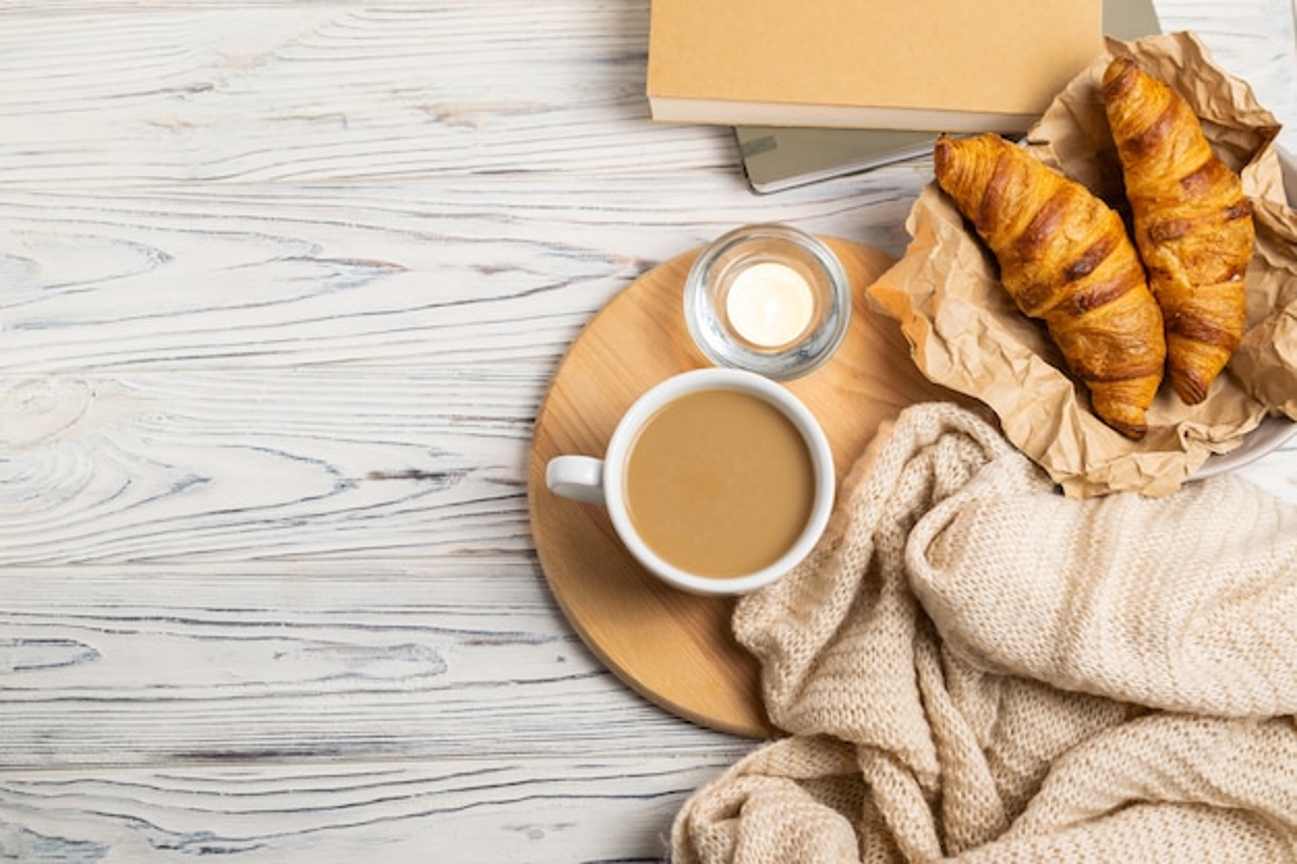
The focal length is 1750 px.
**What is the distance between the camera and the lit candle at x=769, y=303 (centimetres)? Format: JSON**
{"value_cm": 74.9}

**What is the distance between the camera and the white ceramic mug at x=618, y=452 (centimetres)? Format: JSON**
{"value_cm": 68.4}

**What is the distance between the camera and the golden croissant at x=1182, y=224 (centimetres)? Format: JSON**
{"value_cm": 72.0}

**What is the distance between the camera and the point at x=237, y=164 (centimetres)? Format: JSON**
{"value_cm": 80.6}

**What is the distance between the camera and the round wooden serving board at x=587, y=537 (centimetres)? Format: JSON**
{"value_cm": 73.7}

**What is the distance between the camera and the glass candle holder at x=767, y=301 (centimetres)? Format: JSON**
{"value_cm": 74.9}

